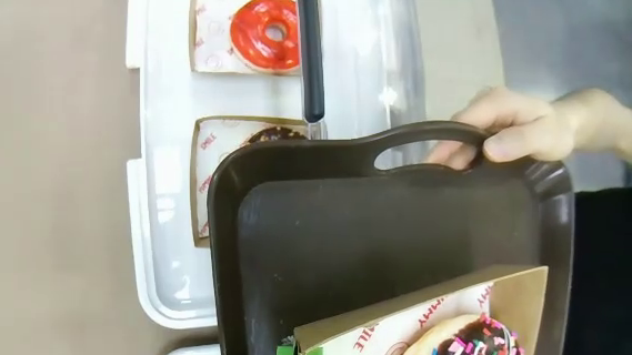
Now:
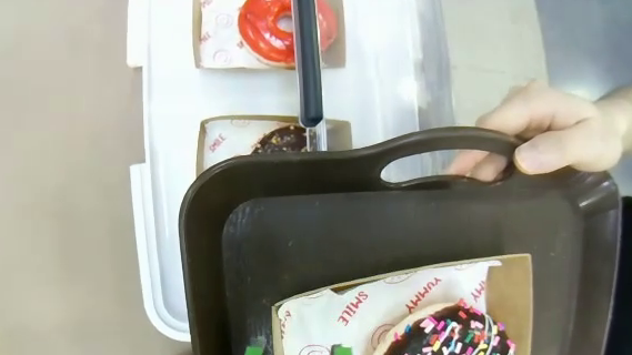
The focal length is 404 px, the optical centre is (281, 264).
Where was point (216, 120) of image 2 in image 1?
[208, 119]
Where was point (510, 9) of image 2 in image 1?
[474, 23]
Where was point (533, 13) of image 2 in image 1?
[495, 27]
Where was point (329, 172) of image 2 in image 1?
[334, 158]
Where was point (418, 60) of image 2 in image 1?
[393, 70]
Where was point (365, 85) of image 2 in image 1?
[344, 91]
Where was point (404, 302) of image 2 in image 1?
moved
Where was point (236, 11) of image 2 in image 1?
[227, 20]
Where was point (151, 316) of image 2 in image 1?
[145, 307]
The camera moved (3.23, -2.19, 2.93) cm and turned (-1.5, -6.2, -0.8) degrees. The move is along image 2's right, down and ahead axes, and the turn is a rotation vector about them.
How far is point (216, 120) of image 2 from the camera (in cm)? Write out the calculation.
Same point in image 1: (208, 119)
Lens distortion: too large to triangulate
Depth by eye ≈ 37.0 cm
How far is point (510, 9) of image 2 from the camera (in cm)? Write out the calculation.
Same point in image 1: (474, 23)
Lens distortion: too large to triangulate
Depth by eye ≈ 42.0 cm
